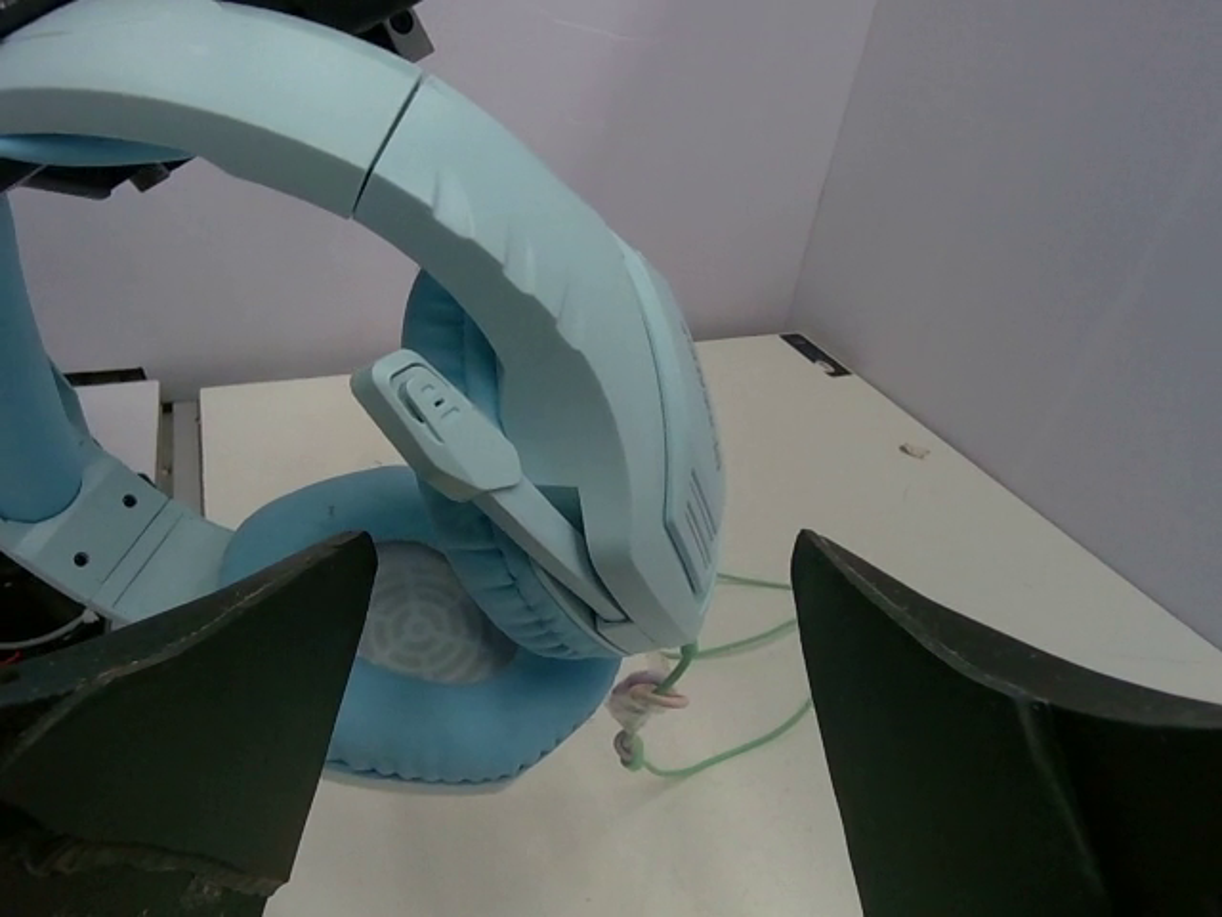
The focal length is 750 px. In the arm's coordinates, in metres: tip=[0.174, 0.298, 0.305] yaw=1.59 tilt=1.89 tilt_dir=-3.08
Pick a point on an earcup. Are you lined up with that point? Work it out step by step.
Earcup: at (405, 726)
Spot straight below the gripper: (580, 553)
Offset right in the image: about -0.039 m
Offset up in the image: about 0.015 m (as if seen from straight overhead; perspective puts the point's pixel below the landing spot)
Image right, in the arm's axes = (cos(yaw), sin(yaw)) = (cos(1.59), sin(1.59)) = (-0.019, 1.000)
Image up, in the arm's axes = (-sin(yaw), cos(yaw)) = (-1.000, -0.019)
Move = offset right * image right + offset up * image up = -0.039 * (-0.019, 1.000) + 0.015 * (-1.000, -0.019) = (-0.014, -0.039) m
New position = tip + move = (0.174, 0.298) + (-0.014, -0.039) = (0.160, 0.259) m
Length of the move = sqrt((-0.014)^2 + (-0.039)^2) = 0.041 m
Lined up (within 0.02 m)? 0.041 >= 0.02, so no
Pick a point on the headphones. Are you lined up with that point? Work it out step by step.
Headphones: at (548, 530)
Spot straight below the gripper: (580, 553)
Offset right in the image: about -0.006 m
Offset up in the image: about -0.001 m
Image right, in the arm's axes = (cos(yaw), sin(yaw)) = (cos(1.59), sin(1.59)) = (-0.019, 1.000)
Image up, in the arm's axes = (-sin(yaw), cos(yaw)) = (-1.000, -0.019)
Move = offset right * image right + offset up * image up = -0.006 * (-0.019, 1.000) + (-0.001) * (-1.000, -0.019) = (0.001, -0.006) m
New position = tip + move = (0.174, 0.298) + (0.001, -0.006) = (0.175, 0.292) m
Length of the move = sqrt(0.001^2 + (-0.006)^2) = 0.006 m
Lined up (within 0.02 m)? 0.006 < 0.02, so yes
